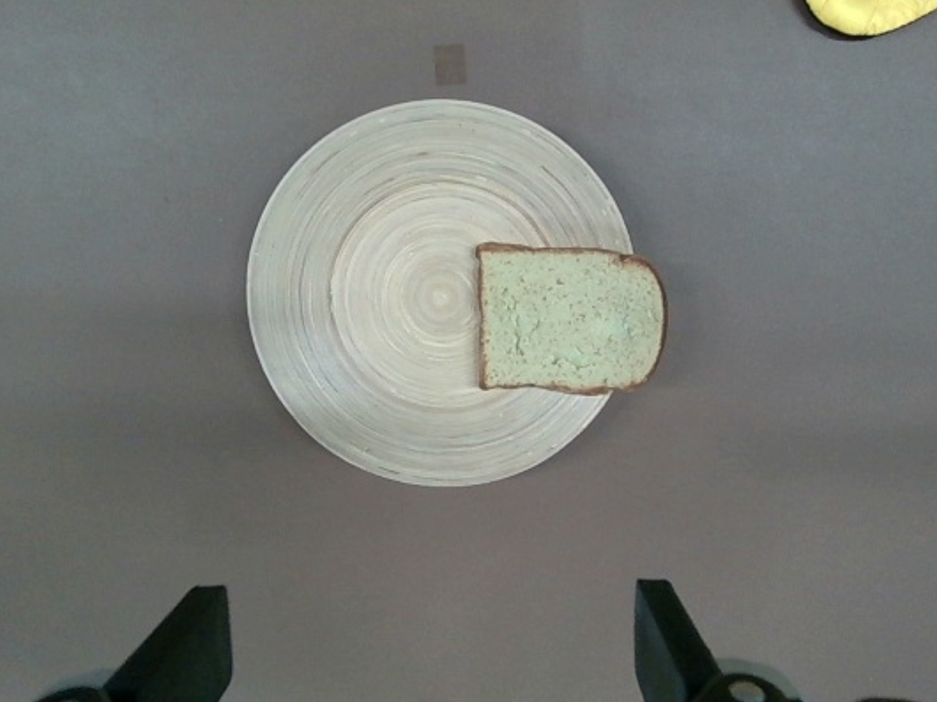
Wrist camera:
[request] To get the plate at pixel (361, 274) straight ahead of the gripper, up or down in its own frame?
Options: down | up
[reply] up
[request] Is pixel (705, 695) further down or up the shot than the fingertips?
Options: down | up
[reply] down
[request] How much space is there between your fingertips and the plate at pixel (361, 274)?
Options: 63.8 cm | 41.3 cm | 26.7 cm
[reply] 41.3 cm
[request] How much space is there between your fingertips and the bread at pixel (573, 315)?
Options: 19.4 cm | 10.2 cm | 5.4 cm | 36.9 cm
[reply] 36.9 cm
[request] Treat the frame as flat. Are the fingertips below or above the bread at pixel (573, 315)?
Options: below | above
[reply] below
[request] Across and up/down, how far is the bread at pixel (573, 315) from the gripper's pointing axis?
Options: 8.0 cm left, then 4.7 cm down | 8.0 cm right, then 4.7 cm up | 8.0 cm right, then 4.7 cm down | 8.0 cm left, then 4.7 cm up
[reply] 8.0 cm right, then 4.7 cm up
